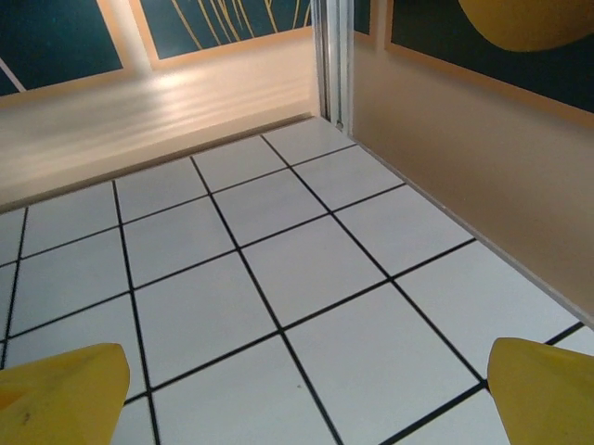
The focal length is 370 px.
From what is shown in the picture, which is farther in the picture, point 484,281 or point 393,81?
point 393,81

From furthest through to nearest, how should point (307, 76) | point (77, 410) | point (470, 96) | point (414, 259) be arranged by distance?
point (307, 76), point (470, 96), point (414, 259), point (77, 410)

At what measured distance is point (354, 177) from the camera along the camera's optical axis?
1.362ft

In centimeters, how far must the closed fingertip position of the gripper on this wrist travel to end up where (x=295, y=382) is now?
16.9

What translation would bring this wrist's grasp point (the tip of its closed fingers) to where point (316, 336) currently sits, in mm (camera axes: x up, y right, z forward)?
(-47, 12, 177)

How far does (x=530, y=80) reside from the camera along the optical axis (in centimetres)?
29.5

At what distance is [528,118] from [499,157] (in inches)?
1.78

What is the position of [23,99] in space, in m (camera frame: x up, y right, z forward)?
(0.141, -0.304, 0.405)

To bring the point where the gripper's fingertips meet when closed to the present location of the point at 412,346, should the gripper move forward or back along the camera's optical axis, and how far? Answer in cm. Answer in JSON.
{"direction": "forward", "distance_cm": 16.5}

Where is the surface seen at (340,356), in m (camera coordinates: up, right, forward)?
(-0.092, 0.031, 0.258)

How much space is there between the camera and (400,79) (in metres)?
0.433

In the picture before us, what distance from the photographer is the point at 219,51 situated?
46.5 cm

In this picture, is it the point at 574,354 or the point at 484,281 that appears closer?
the point at 574,354

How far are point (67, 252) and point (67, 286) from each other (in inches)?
1.92

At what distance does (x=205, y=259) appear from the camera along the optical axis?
0.340m

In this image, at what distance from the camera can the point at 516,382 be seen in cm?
8.1

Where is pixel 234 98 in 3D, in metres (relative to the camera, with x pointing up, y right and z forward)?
(0.177, -0.086, 0.507)

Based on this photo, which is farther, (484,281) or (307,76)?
(307,76)

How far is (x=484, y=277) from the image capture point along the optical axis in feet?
0.972

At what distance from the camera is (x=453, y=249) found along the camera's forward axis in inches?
12.65

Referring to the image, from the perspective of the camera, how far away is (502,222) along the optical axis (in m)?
0.360

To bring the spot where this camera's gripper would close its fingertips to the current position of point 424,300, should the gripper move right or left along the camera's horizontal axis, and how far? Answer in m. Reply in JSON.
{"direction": "right", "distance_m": 0.098}

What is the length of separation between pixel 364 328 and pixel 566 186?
200mm

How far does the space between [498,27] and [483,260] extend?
0.197 meters

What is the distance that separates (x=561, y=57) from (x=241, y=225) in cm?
29.9

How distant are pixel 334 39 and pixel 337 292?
36.2cm

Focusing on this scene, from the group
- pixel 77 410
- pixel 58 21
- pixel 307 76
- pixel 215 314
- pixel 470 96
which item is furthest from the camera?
pixel 307 76
